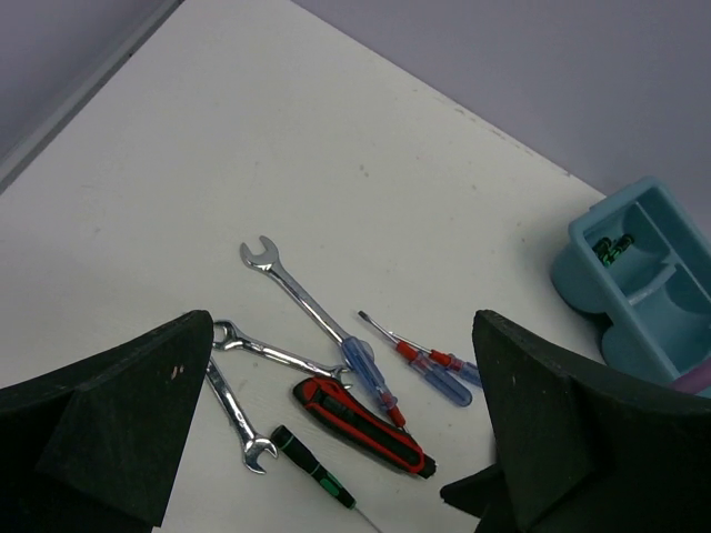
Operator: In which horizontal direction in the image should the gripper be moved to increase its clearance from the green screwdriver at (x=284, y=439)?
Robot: right
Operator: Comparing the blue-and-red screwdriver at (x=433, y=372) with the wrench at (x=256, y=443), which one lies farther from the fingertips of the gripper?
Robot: blue-and-red screwdriver
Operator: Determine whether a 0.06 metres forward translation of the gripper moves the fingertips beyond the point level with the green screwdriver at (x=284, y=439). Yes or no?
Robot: Yes
